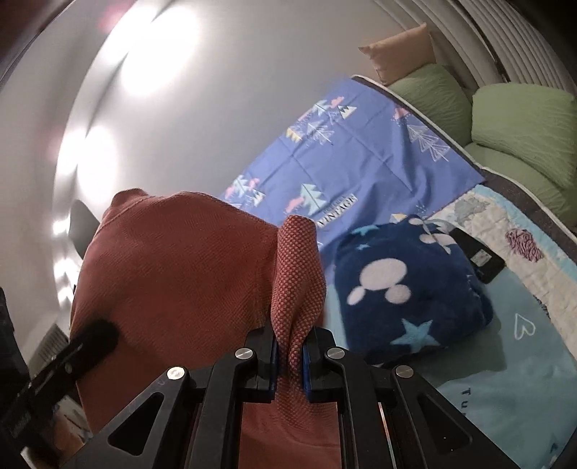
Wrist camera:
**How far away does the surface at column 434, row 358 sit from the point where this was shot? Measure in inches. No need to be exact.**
Roughly 9 inches from the viewpoint.

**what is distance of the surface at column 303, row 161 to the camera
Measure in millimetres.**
About 936 millimetres.

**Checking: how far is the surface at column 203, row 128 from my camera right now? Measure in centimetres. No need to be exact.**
Roughly 109 centimetres.

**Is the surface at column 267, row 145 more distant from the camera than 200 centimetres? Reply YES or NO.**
NO

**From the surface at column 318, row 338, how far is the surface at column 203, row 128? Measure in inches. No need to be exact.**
I'd say 54 inches.

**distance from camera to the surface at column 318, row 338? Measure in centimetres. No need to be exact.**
9 centimetres, roughly.

